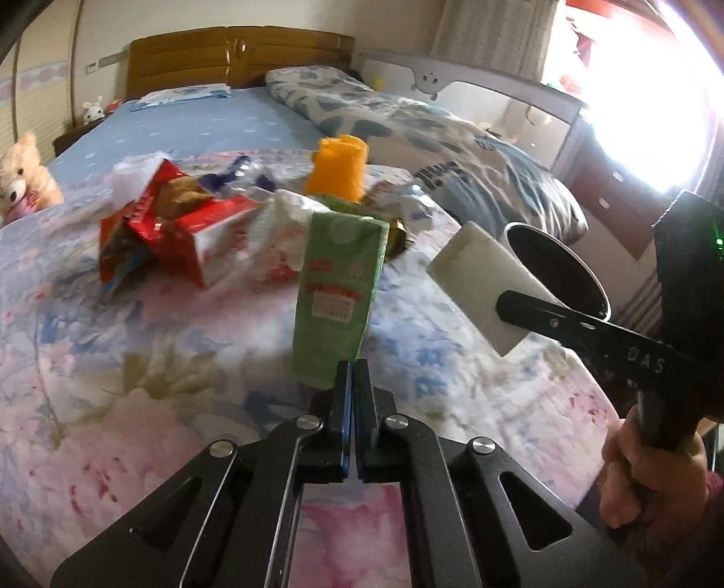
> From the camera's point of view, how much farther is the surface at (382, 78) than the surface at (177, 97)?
roughly 33.4 cm
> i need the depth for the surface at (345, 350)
roughly 11.8 cm
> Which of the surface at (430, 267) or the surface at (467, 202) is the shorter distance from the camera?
the surface at (430, 267)
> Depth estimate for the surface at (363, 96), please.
roughly 107.1 cm
